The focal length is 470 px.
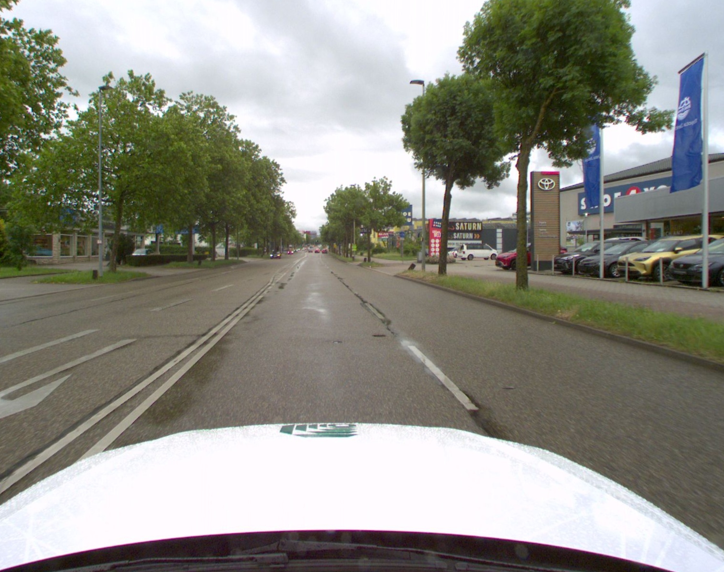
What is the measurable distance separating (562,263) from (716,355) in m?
18.2

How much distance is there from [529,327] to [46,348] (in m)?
8.48

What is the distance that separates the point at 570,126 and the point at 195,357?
37.0ft

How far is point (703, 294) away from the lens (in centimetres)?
1371

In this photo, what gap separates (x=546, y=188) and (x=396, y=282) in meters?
12.1

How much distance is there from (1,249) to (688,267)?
3744 centimetres

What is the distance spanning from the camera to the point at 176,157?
24.4 m

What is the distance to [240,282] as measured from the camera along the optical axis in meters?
21.9

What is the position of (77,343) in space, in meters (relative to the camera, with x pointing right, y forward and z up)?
(-4.87, 7.53, -0.98)

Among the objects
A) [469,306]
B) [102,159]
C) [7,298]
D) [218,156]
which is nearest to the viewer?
[469,306]

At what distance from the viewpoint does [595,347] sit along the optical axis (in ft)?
24.2

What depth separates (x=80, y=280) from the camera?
73.3 feet

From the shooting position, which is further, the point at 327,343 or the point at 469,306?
the point at 469,306

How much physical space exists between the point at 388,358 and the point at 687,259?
1430 centimetres

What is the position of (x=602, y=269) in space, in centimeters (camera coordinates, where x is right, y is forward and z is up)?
(952, 1990, 73)

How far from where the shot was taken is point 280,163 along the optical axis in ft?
189

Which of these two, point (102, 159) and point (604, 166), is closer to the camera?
point (604, 166)

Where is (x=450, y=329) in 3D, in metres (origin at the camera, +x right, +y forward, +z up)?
(1.59, 9.02, -0.78)

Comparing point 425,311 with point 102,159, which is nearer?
point 425,311

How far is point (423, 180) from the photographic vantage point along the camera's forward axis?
81.6 feet

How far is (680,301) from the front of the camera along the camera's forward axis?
488 inches

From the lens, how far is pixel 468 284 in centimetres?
1612

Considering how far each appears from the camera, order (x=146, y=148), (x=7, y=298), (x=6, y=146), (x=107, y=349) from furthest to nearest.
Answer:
(x=146, y=148) > (x=7, y=298) > (x=6, y=146) > (x=107, y=349)
